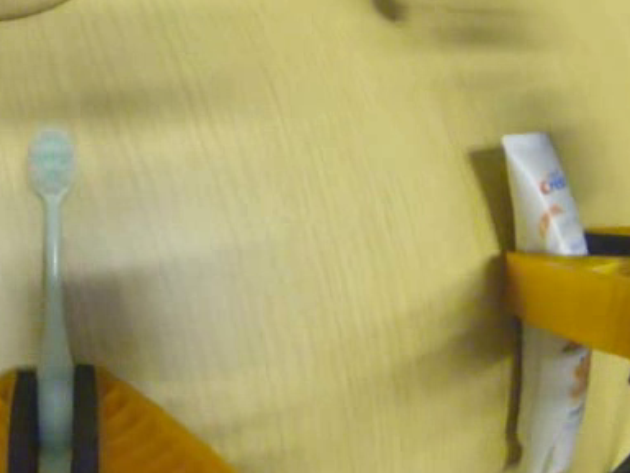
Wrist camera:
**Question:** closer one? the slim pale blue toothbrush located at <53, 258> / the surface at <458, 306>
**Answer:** The slim pale blue toothbrush located at <53, 258>, by the look of it.

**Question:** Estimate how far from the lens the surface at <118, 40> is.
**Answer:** 16.7 centimetres.

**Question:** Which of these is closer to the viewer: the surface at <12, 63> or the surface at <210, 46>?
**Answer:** The surface at <12, 63> is in front.

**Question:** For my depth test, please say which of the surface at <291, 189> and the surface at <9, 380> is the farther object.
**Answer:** the surface at <291, 189>

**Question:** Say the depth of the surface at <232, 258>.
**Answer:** About 17.5 centimetres from the camera.

